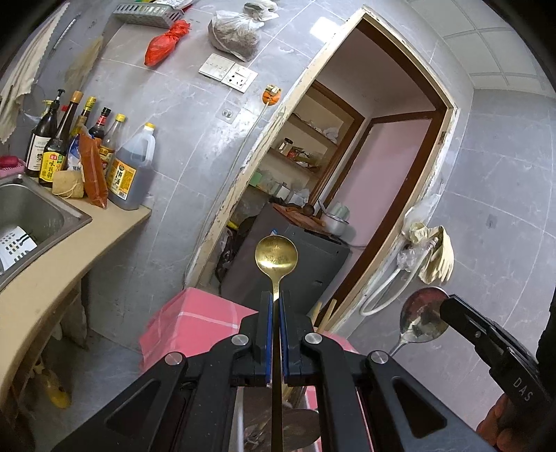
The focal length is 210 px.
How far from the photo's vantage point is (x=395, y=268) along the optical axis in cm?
82.7

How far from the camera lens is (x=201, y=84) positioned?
49.4 centimetres

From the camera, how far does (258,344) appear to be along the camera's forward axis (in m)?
0.077

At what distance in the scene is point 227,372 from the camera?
0.061 meters

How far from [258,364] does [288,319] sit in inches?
1.11

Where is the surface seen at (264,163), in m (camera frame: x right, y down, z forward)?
(-0.098, -0.750, 1.942)

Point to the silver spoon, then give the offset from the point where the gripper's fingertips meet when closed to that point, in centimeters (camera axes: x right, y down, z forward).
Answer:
(422, 318), offset (10.5, 1.9, -1.3)

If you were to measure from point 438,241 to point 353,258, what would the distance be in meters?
0.634

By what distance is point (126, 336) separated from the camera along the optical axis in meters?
0.755

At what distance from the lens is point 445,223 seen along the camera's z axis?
759 millimetres

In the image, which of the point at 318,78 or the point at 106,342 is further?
the point at 318,78

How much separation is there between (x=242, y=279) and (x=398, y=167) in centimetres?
130.4

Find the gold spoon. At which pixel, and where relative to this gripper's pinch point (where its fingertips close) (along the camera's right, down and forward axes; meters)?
[276, 258], offset (0.001, -0.024, 0.010)

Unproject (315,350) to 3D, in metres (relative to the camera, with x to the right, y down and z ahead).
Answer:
(0.015, 0.041, 0.072)

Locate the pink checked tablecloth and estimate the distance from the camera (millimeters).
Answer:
(194, 320), 337 millimeters

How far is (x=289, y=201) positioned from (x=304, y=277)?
34.43 inches

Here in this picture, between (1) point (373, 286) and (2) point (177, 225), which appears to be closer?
(2) point (177, 225)

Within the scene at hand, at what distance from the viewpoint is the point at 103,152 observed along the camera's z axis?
17.69 inches

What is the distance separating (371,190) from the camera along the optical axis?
1.406 metres
